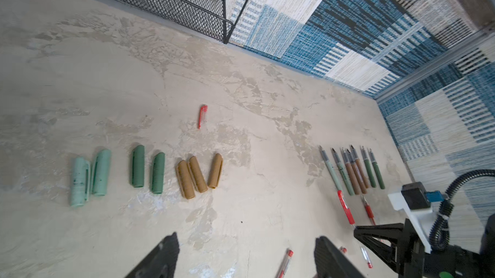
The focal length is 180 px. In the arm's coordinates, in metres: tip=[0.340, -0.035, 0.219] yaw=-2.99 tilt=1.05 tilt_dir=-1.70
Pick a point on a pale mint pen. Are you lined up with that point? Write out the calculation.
Pale mint pen: at (324, 155)
Where the gripper would land if lowered straight down: (177, 252)
Offset right in the image: about 0.332 m
Offset up in the image: about 0.207 m
Image right, in the arm's axes = (cos(yaw), sin(yaw)) = (cos(-2.99), sin(-2.99)) = (-0.989, -0.151)
Image up, in the arm's axes = (-sin(yaw), cos(yaw)) = (0.151, -0.989)
Move = offset right * image right + offset up * image up = 0.332 * (-0.989, -0.151) + 0.207 * (0.151, -0.989) = (-0.297, -0.255) m
New position = tip + move = (0.340, -0.035) + (-0.297, -0.255) = (0.043, -0.290) m
Distance to move = sqrt((-0.297)^2 + (-0.255)^2) = 0.391 m
Lined up (within 0.02 m)? 0.391 >= 0.02, so no
